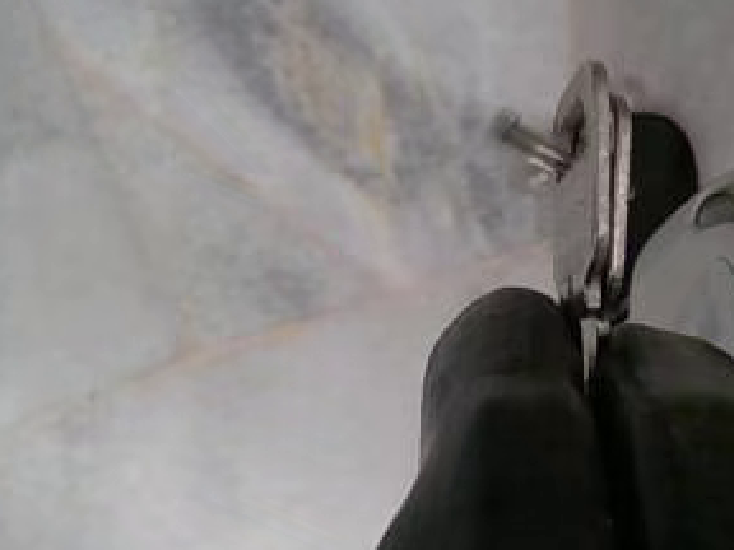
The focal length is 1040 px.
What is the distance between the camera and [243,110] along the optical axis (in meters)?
0.639

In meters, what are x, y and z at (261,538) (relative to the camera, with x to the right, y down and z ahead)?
(-0.065, 0.167, 0.662)

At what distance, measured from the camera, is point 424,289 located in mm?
629

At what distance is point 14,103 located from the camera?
26.18 inches

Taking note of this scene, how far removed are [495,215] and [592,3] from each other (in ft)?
0.448

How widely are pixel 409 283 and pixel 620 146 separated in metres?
0.530

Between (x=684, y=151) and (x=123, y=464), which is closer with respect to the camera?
(x=684, y=151)

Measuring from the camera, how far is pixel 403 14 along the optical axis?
24.24 inches

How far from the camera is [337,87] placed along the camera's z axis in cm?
62.7

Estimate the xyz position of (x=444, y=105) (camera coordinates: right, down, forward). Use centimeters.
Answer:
(4.7, -10.1, 61.6)

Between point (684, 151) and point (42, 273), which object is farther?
point (42, 273)

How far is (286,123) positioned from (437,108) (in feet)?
0.299

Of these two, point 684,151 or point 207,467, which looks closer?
point 684,151

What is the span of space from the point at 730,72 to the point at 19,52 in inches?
16.84

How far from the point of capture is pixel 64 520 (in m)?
0.685

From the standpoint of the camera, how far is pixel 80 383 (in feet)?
2.212

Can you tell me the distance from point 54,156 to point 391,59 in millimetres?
216

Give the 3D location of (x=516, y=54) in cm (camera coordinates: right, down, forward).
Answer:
(8.9, -13.0, 60.6)

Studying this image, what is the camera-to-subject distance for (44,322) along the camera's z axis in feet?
2.213

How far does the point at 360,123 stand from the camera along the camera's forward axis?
0.627m

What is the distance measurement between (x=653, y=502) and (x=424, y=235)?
564 millimetres
